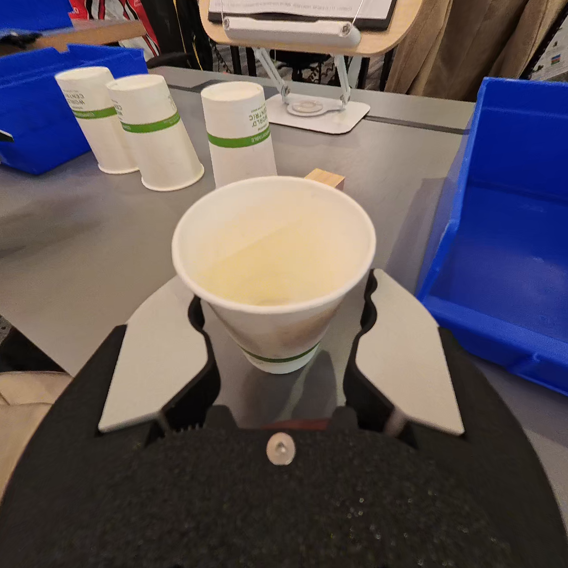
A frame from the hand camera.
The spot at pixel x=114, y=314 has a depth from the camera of 21 centimeters.
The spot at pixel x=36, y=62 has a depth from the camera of 45 centimeters.
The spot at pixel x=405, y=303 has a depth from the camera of 10 centimeters.
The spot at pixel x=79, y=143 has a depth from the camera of 40 centimeters.
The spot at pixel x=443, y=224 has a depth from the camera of 15 centimeters.
